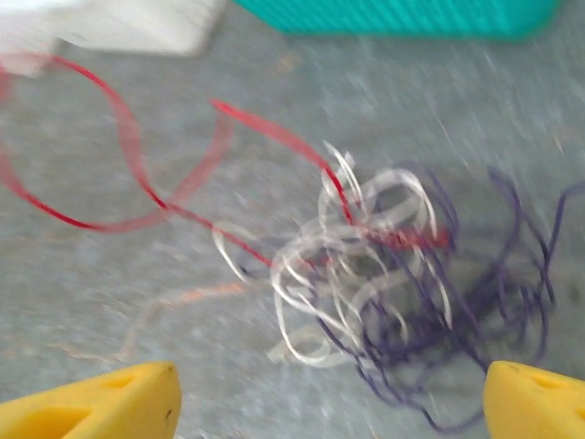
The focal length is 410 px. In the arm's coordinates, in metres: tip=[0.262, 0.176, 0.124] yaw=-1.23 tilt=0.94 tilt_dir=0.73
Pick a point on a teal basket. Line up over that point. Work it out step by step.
Teal basket: at (505, 7)
Where the gripper would land: (445, 388)
Error right in the image ≈ 0.055 m
Error up in the image ≈ 0.167 m
Image right, in the arm's axes = (cos(yaw), sin(yaw)) = (cos(-1.23), sin(-1.23)) = (0.334, -0.942)
Image up, in the arm's axes = (-sin(yaw), cos(yaw)) = (0.942, 0.334)
Move = error right * image right + error up * image up = 0.055 * (0.334, -0.942) + 0.167 * (0.942, 0.334) = (0.176, 0.004) m
New position = tip + move = (0.262, 0.176) + (0.176, 0.004) = (0.438, 0.180) m
Distance to move = sqrt(0.176^2 + 0.004^2) = 0.176 m
Already lined up (within 0.02 m)? 0.176 >= 0.02, so no
